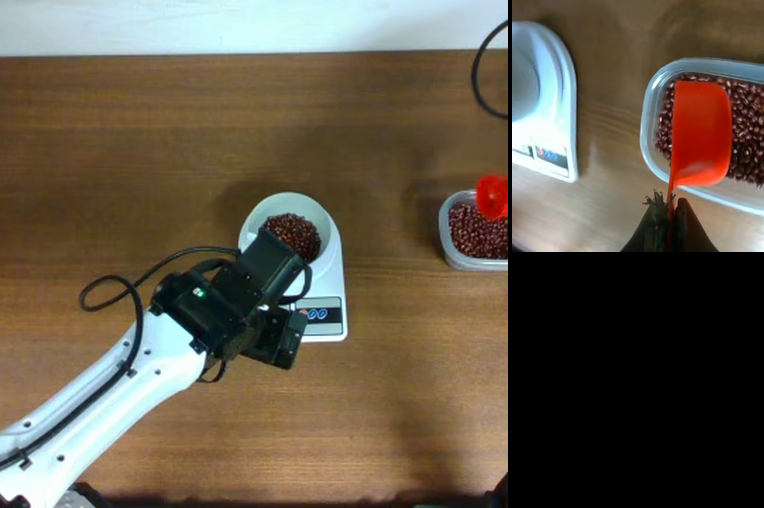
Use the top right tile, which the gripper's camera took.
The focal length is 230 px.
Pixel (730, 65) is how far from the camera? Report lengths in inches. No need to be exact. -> 7in.
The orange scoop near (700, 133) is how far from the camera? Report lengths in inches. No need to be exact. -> 4in.
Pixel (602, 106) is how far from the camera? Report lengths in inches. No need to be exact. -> 13in.
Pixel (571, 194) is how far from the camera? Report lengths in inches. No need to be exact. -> 16in.
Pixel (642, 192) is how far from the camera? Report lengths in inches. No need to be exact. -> 13in.
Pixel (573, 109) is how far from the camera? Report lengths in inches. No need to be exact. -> 13in.
